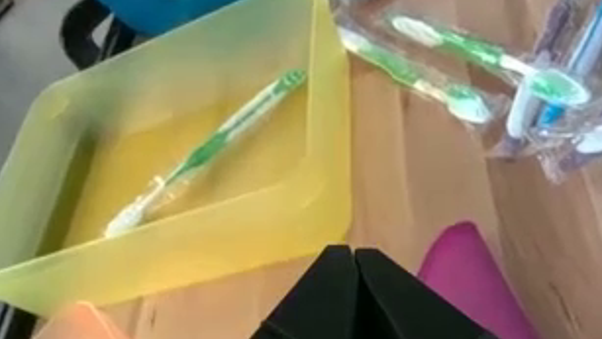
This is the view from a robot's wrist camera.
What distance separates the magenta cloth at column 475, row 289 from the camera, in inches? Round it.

11 inches.

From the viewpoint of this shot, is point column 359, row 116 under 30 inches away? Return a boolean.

True

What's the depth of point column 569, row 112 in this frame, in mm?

323 millimeters.

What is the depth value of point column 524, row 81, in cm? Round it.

35 centimeters.

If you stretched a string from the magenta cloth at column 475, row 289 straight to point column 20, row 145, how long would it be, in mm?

368 millimeters.

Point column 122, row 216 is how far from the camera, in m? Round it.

0.47 meters.

